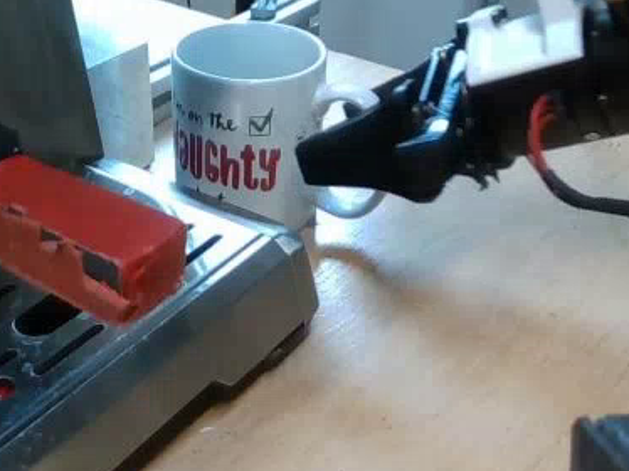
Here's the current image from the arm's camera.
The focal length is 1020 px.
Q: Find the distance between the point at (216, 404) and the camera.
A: 43.8cm
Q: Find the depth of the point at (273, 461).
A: 41.2cm
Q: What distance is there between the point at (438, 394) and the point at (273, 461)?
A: 8.6cm
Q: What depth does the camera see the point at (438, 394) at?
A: 45.4cm
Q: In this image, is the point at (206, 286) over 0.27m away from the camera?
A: yes
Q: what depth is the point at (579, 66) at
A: 43.1cm
